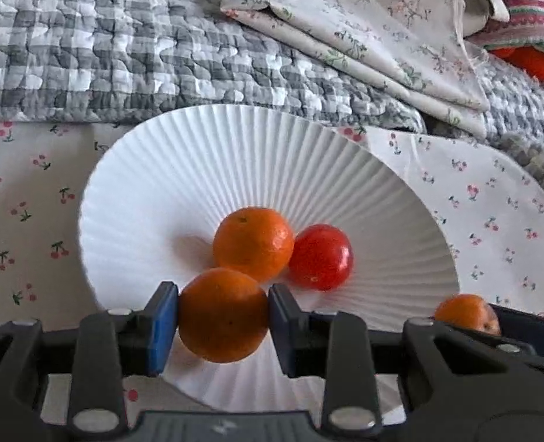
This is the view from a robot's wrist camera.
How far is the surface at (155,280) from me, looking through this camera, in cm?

20.2 cm

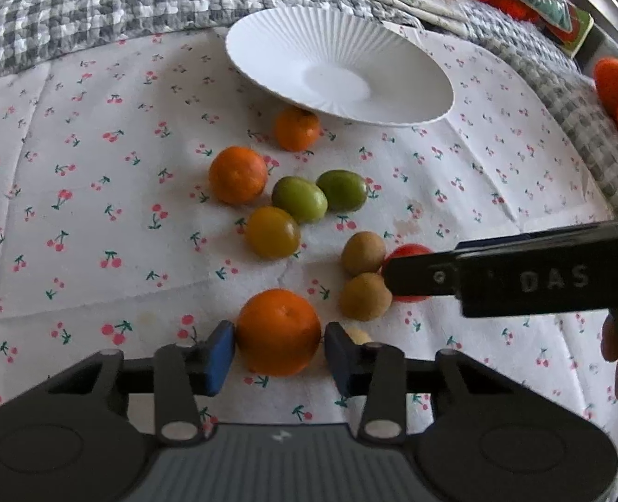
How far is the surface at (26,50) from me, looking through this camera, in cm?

23.4 cm

